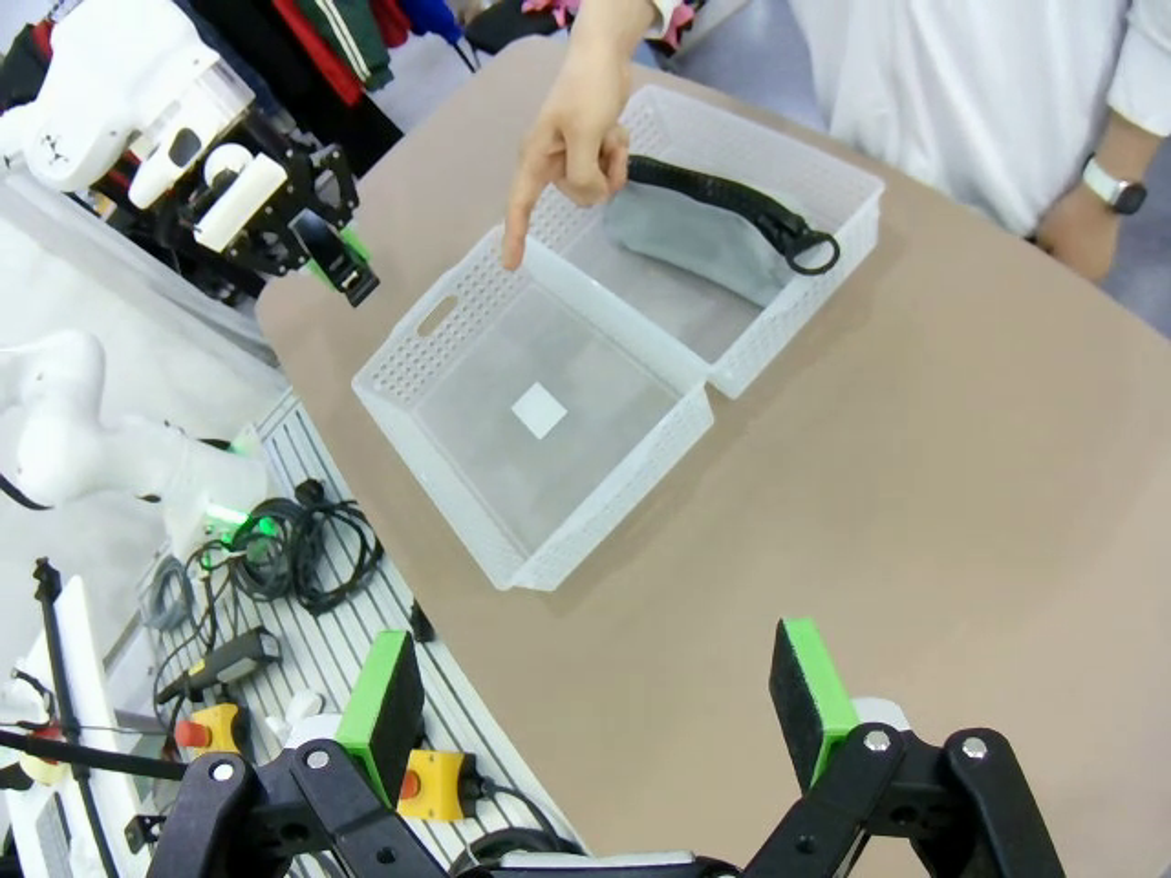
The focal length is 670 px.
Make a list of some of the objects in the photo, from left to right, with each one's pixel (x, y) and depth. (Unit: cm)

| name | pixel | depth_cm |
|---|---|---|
| white plastic basket | [533, 406] | 60.4 |
| white square sticker | [538, 410] | 60.0 |
| white plastic basket | [725, 337] | 54.7 |
| gray zipper pouch | [727, 233] | 51.7 |
| smartwatch | [1124, 196] | 39.8 |

